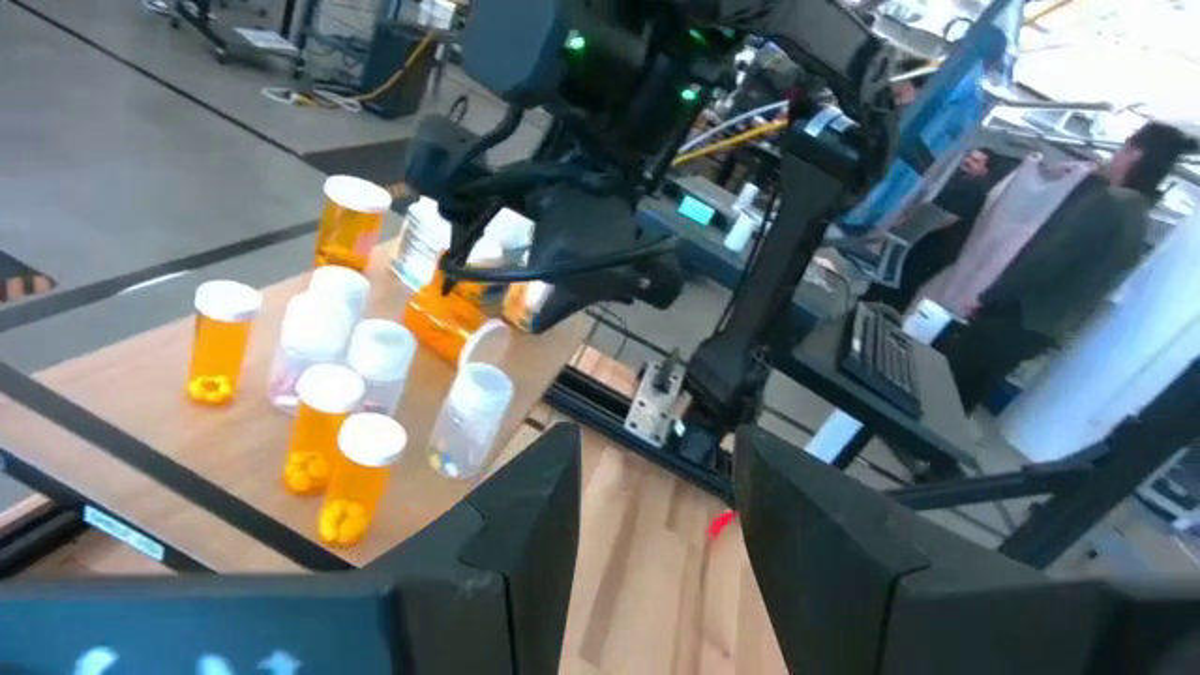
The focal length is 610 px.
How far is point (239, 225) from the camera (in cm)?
230.2
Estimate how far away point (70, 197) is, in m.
2.01
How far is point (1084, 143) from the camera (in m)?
4.24
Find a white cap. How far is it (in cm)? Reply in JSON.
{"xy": [372, 437], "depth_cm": 25.4}
